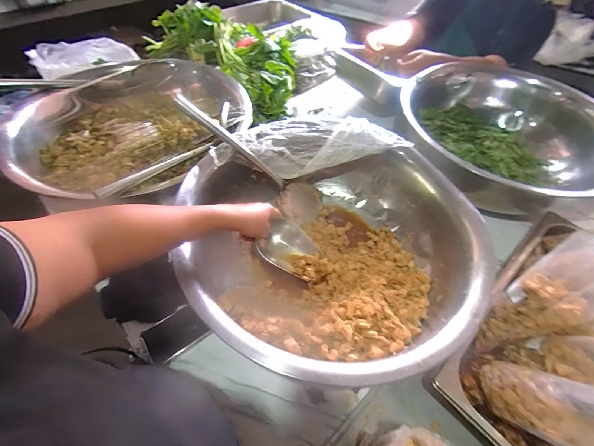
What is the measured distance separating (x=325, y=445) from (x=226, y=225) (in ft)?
1.249

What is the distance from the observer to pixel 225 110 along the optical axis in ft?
2.436

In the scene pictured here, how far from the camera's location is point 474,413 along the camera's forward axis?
17.49 inches

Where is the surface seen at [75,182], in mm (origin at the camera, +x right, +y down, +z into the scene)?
(-484, -89, 642)

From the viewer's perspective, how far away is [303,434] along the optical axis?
19.13 inches

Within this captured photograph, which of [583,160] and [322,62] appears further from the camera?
[322,62]

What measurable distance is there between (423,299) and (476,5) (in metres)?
1.151

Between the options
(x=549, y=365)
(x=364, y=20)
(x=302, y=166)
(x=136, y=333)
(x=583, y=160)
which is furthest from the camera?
(x=364, y=20)

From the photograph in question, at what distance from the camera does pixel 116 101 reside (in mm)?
809

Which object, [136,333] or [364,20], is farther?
[364,20]

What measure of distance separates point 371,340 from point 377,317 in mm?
43

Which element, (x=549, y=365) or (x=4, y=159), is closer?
(x=549, y=365)

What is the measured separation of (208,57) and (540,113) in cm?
102.6

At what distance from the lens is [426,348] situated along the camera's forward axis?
0.429 meters

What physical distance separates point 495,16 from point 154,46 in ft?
4.157

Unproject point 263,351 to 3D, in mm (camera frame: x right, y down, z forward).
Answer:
(-47, 176, 412)

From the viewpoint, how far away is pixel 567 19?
1.570 meters

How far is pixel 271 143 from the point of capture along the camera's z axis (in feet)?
2.164

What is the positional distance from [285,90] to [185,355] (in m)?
0.777

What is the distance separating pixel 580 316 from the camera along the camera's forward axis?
45.3 cm

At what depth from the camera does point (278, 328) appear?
1.524ft

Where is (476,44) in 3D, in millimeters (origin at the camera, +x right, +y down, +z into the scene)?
(680, -681, 1157)

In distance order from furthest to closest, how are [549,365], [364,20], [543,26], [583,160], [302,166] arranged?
[364,20] > [543,26] > [583,160] > [302,166] > [549,365]
